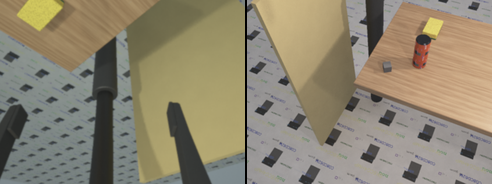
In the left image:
[request] Check whether the distance from the camera to the sponge at (41,7) exceeds 0.3 metres.
[reply] Yes.
[request] Please report the distance between the lens and the point at (35,96). (Unit: m) Number only.
[reply] 2.18
[request] What's nearer the camera in this picture, the point at (210,140) or the point at (15,89)?
[reply] point at (210,140)
[request] Camera distance of the point at (128,84) in m? Number only.
[reply] 2.08
[request] In this picture, how far from the camera is the point at (175,4) in m? Number only.
[reply] 0.96
[request] Estimate the camera's range to the point at (38,73). (Unit: m) Number only.
[reply] 1.90
